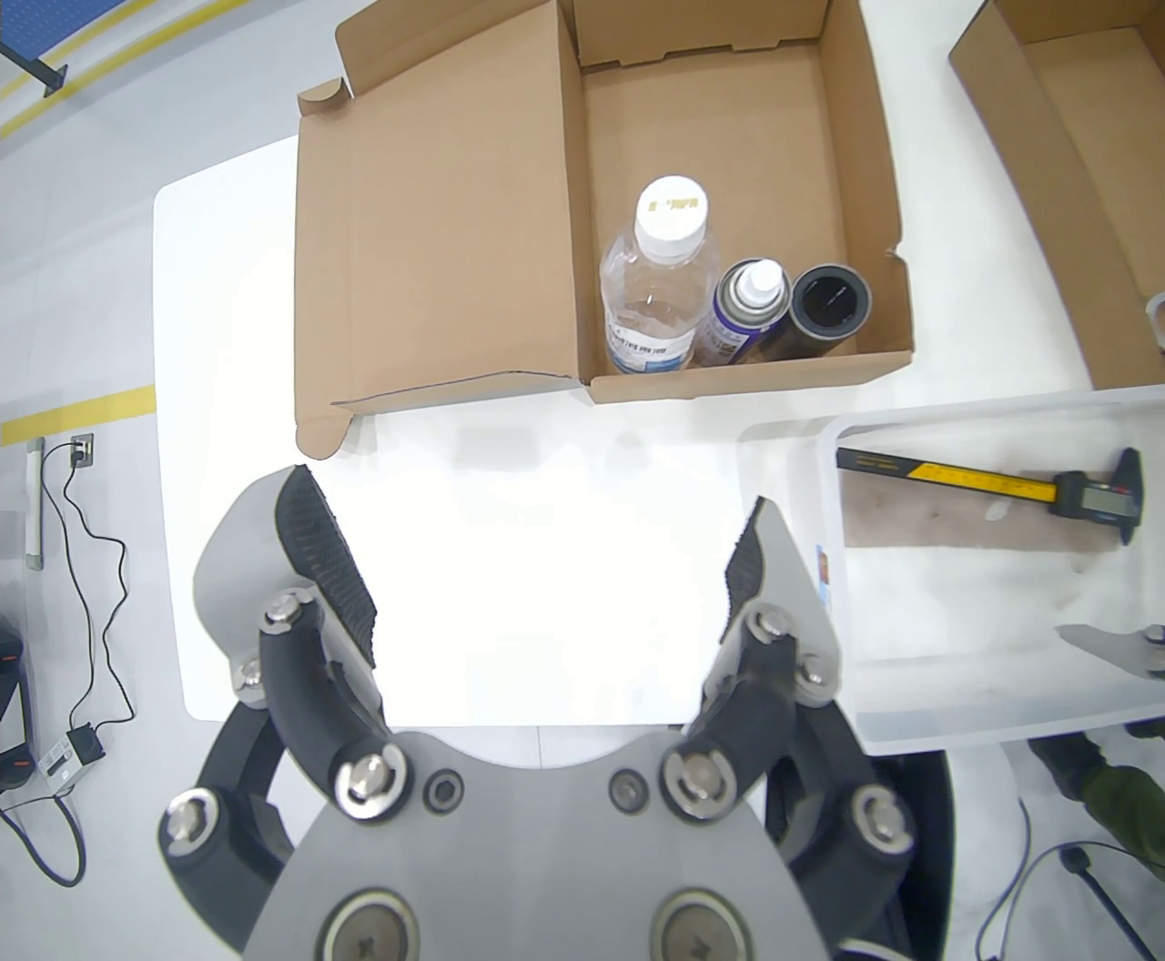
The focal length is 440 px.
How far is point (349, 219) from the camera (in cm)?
38.5
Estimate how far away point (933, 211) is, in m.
0.322
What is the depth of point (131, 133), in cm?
146.2
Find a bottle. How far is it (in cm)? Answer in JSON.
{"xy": [661, 268], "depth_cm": 20.7}
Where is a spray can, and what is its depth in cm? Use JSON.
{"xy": [750, 301], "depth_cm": 24.8}
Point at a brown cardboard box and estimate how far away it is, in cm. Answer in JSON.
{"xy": [462, 195], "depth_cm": 34.1}
